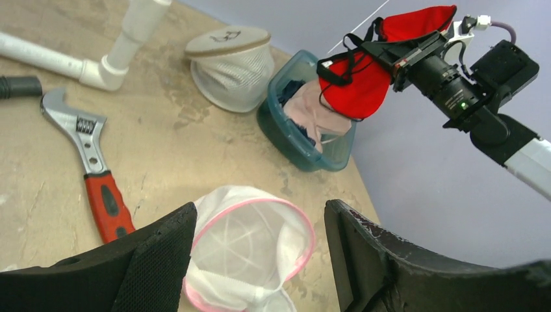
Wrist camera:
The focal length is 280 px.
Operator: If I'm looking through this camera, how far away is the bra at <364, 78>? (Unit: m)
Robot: Approx. 0.481 m
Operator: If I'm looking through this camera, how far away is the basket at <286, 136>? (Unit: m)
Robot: Approx. 0.549 m
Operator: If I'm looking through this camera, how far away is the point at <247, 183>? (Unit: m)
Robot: Approx. 0.510 m
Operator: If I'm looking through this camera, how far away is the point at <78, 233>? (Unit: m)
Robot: Approx. 0.300 m
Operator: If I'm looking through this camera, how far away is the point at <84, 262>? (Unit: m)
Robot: Approx. 0.072 m
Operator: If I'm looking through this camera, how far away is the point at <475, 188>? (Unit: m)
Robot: Approx. 0.675 m
